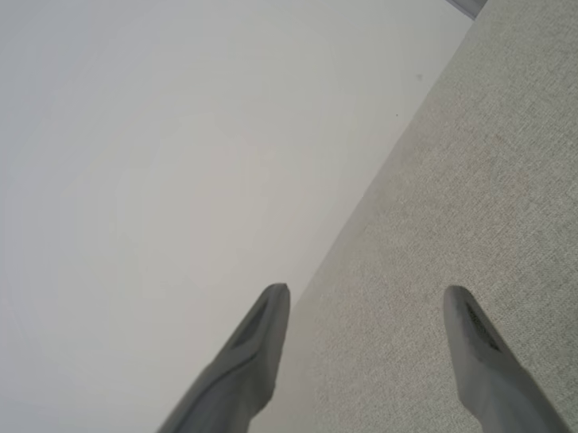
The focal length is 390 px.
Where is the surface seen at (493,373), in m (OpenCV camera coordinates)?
(0.041, 0.032, 0.073)

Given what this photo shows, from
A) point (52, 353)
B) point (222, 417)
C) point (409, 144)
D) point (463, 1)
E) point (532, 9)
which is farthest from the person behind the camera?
point (52, 353)

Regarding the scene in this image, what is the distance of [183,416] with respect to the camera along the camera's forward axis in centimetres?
7.0

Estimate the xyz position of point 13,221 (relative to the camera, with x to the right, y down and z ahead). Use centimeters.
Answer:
(-40.3, 0.8, 65.0)

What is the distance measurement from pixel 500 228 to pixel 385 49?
17.25 inches

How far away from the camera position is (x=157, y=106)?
1.947ft

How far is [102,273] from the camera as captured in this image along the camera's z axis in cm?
67.5

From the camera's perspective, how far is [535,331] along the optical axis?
0.152m

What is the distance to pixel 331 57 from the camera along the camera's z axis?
56.3 cm

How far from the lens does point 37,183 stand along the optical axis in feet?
2.066

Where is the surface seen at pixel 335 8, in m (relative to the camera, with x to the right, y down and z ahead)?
(0.064, -0.284, 0.537)

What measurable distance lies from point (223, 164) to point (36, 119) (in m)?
0.249

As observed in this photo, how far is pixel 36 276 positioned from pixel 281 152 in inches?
16.94

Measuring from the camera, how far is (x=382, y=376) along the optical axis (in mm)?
246

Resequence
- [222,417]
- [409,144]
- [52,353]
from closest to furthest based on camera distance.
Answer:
[222,417] → [409,144] → [52,353]

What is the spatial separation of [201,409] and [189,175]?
577 mm

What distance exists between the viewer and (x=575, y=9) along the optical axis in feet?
0.665

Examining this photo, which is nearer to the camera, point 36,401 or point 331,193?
point 331,193

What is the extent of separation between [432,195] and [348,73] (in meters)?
0.357

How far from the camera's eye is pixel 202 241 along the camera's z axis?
635 millimetres

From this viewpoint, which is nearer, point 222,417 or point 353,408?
point 222,417

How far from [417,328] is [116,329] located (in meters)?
0.581

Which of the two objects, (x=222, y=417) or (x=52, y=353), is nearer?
(x=222, y=417)
